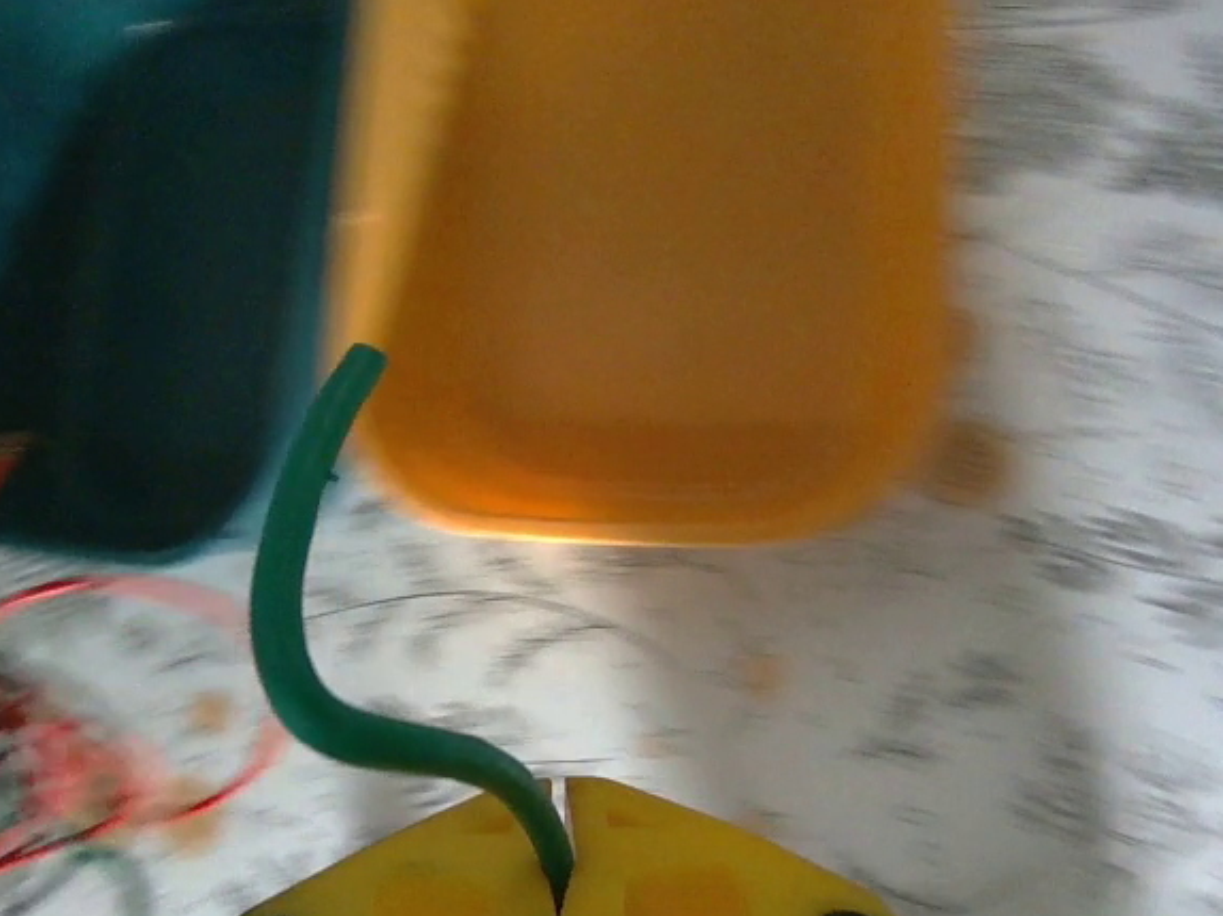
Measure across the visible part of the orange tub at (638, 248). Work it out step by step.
True span ≈ 18.4 cm
Opposite edges: (335, 268), (942, 268)
Apparent span = 942 - 335 = 607 px
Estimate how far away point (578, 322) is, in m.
0.286
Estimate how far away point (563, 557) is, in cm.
28.1
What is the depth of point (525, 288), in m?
0.292
